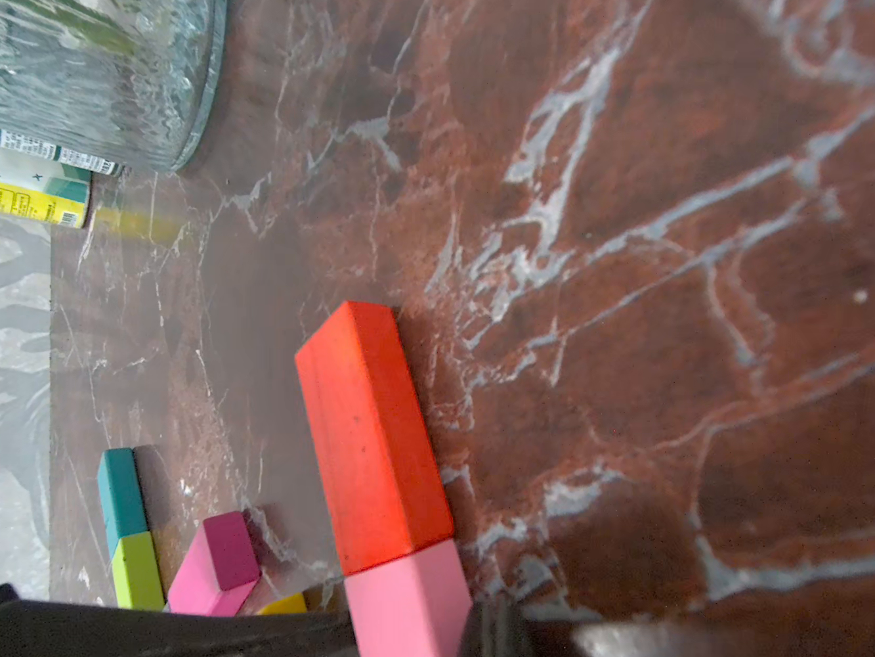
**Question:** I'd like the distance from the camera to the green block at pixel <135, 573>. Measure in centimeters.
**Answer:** 25.1 centimeters

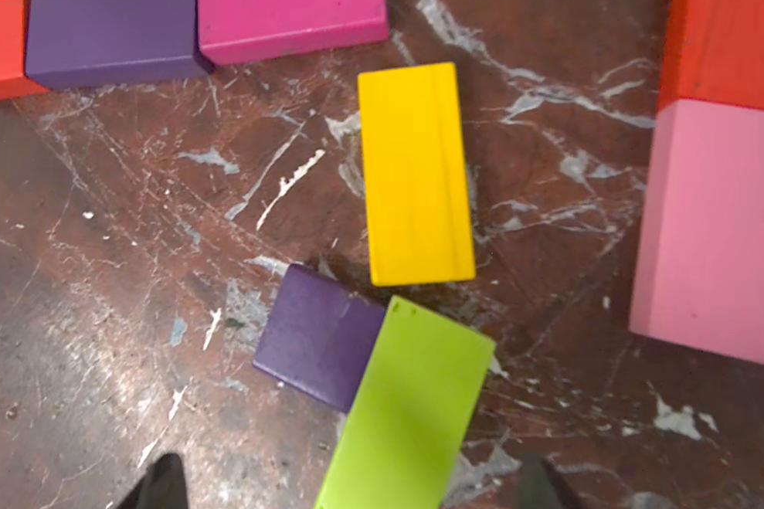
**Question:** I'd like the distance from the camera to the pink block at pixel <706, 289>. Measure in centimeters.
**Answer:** 13.2 centimeters

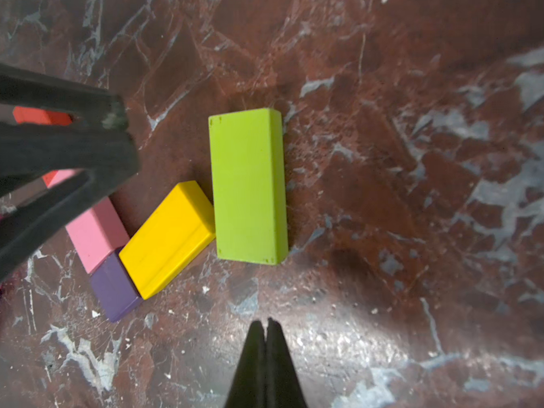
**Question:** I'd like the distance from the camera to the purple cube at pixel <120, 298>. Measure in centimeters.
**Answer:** 15.4 centimeters

